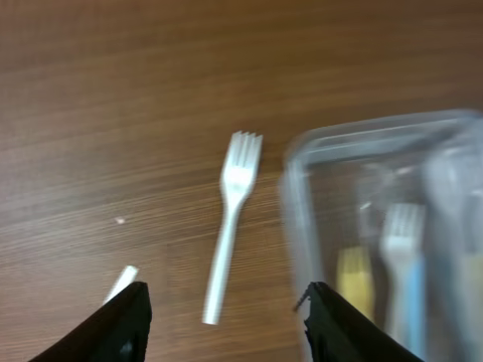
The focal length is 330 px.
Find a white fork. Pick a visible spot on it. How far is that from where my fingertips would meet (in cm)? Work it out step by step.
Where the fingertips would meet: at (228, 297), depth: about 9.5 cm
White fork: at (244, 152), depth: about 29.8 cm
Ahead = object depth - fingertip depth = 29.8 - 9.5 = 20.3 cm
Right of the fingertips: about 1.2 cm
Down from the fingertips: about -6.0 cm
Total distance = sqrt(ahead^2 + right^2 + down^2) = sqrt(20.3^2 + 1.2^2 + (-6.0)^2) = 21.2 cm
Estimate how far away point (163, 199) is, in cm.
29.2
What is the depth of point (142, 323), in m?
0.088
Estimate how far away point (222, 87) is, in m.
0.304
